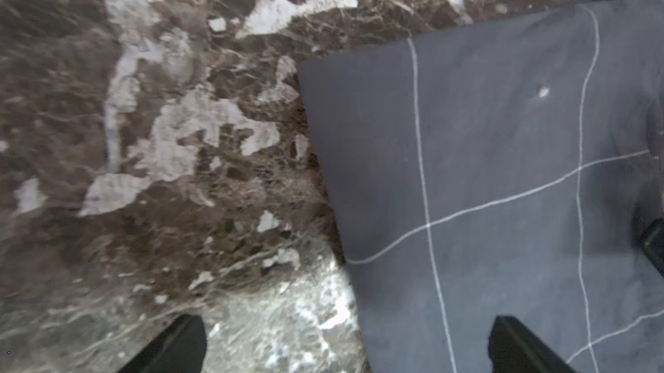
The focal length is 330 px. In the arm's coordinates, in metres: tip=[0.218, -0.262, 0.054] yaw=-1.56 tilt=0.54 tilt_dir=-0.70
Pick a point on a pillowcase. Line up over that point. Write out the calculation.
Pillowcase: pixel (496, 187)
Going straight down, the gripper lands at: (310, 273)
Error right in the picture: about 0.077 m
Error up in the picture: about 0.032 m
Picture right, in the arm's axes = (cos(yaw), sin(yaw)) = (cos(-1.56), sin(-1.56)) = (0.011, -1.000)
Picture up, in the arm's axes = (-sin(yaw), cos(yaw)) = (1.000, 0.011)
Move = error right * picture right + error up * picture up = 0.077 * (0.011, -1.000) + 0.032 * (1.000, 0.011) = (0.033, -0.077) m
Goal = tip + move = (0.218, -0.262) + (0.033, -0.077) = (0.251, -0.339) m
Length of the move = sqrt(0.033^2 + (-0.077)^2) = 0.084 m
Lined up before moving (within 0.02 m)? 0.084 >= 0.02, so no
